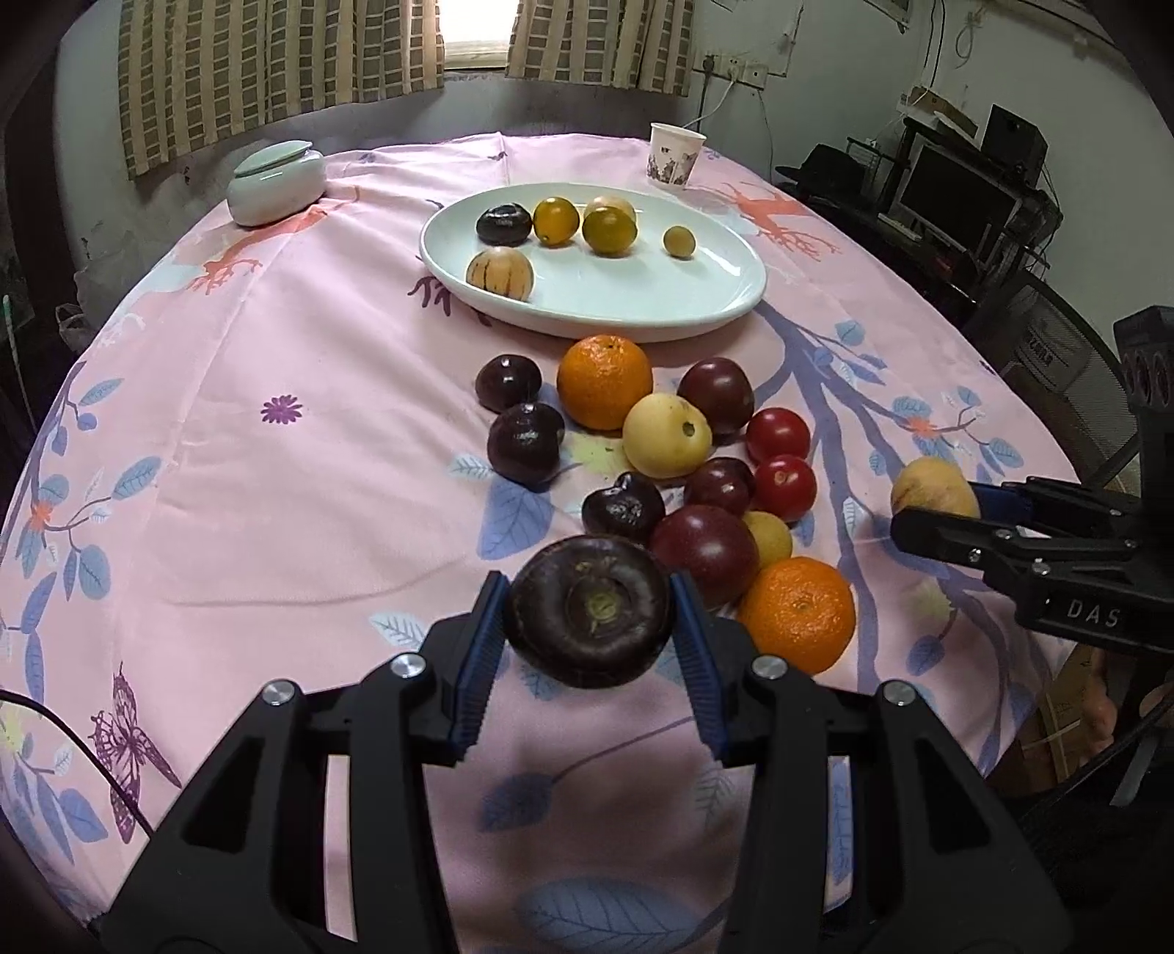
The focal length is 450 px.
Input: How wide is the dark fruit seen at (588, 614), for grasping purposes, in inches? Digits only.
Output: 1.6
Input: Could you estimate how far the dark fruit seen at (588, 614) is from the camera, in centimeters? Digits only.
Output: 10.6
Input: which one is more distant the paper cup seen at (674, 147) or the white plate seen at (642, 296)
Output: paper cup
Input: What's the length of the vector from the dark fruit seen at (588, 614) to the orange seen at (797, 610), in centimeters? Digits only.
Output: 7.8
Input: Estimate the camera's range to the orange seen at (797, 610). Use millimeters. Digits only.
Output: 136
